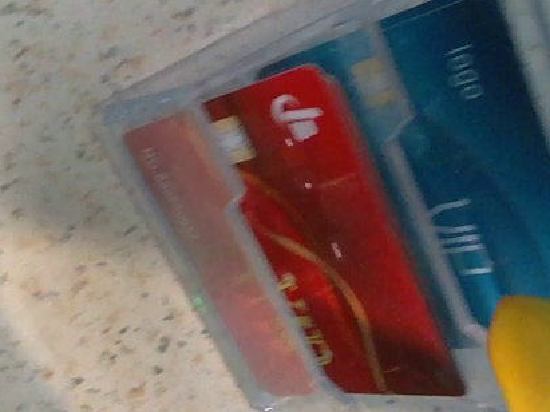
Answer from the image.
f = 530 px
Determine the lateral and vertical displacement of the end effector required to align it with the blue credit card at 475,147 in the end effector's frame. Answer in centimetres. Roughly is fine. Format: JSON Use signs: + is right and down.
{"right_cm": 5, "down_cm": -2}

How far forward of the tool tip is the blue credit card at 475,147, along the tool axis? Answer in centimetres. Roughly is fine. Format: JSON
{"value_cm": 3}

